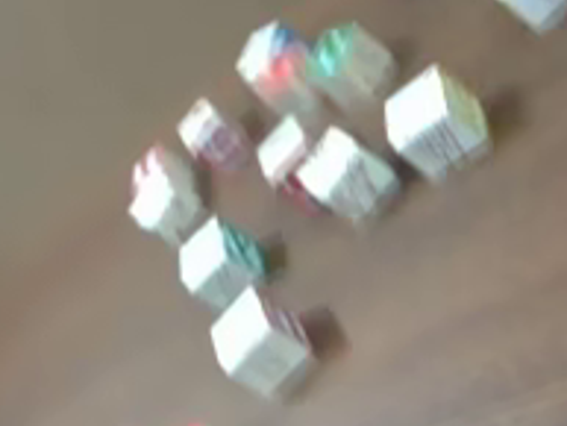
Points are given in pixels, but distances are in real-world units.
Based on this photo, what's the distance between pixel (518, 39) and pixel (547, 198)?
Approx. 100 millimeters.

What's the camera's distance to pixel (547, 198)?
Approx. 365 millimeters.

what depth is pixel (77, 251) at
Approx. 741 millimeters.

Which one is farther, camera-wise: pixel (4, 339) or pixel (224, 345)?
Pixel (4, 339).

